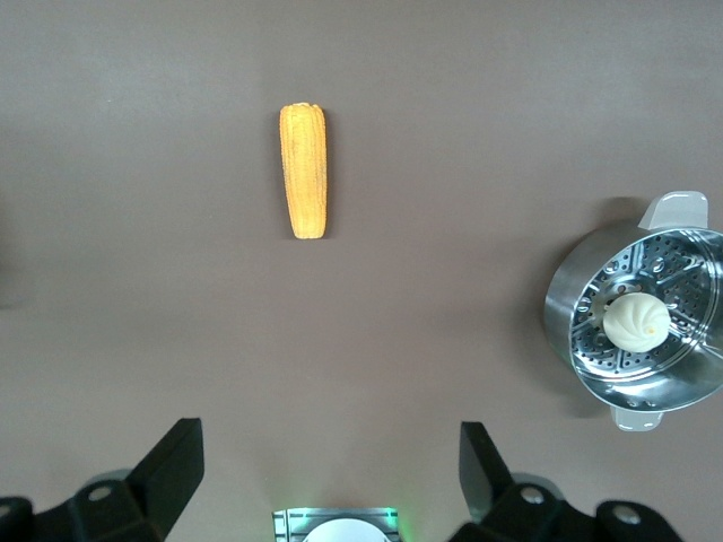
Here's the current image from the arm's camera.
**Question:** Moving the steamer horizontally to reach the corn: right or left?
**Answer:** Left

**Question:** Can you confirm whether the corn is narrower than 2 centimetres?
**Answer:** Nope

**Question:** Toward the corn, does the steamer need to move up or down in the image?
**Answer:** Up

